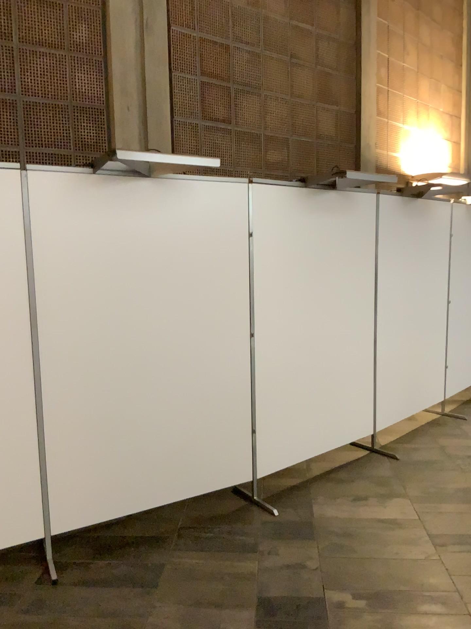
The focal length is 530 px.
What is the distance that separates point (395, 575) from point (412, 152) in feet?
11.4

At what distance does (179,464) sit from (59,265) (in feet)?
4.25

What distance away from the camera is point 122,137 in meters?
2.89

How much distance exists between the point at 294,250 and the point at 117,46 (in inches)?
60.0

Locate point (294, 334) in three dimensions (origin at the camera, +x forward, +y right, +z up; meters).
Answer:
(3.38, 0.37, -0.14)

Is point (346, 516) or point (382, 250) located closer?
point (346, 516)

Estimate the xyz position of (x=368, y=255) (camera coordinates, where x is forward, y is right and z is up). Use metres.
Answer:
(3.84, 0.96, 0.42)

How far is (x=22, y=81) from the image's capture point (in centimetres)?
262

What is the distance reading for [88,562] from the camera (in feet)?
8.62

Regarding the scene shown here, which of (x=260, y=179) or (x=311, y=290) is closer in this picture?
(x=260, y=179)

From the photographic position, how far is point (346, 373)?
12.4 ft

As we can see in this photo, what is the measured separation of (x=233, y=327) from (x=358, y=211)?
1.34m

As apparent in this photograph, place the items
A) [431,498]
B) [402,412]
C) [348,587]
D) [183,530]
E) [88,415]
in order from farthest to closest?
1. [402,412]
2. [431,498]
3. [183,530]
4. [88,415]
5. [348,587]

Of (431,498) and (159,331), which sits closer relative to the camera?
(159,331)

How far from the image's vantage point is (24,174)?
2445mm

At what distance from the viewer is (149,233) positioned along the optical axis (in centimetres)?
277

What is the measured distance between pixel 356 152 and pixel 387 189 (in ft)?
1.44

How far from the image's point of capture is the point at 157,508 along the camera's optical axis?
3090 millimetres

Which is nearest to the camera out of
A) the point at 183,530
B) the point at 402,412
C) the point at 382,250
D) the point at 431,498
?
the point at 183,530

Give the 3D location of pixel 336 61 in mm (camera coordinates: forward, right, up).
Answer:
(3887, 737, 1855)

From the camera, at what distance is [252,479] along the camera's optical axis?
10.8ft

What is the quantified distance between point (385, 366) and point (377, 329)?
0.32m

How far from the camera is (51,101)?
2.70m
